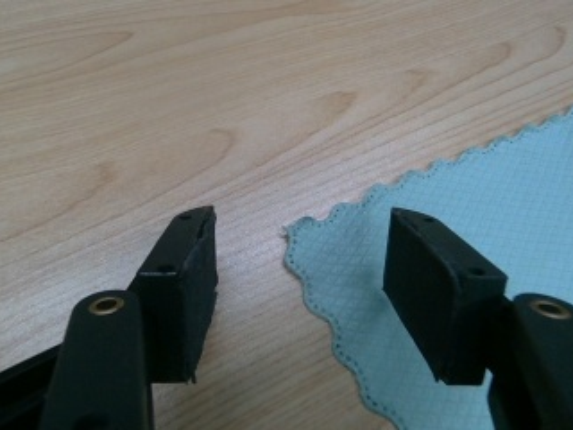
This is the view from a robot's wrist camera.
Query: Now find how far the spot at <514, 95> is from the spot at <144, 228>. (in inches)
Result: 6.0 in
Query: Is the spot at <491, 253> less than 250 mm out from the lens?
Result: Yes
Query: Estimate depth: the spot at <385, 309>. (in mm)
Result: 112 mm
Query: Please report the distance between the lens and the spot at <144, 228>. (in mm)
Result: 114 mm
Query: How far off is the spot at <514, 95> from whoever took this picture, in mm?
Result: 163 mm
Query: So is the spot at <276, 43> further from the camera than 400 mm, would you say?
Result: No
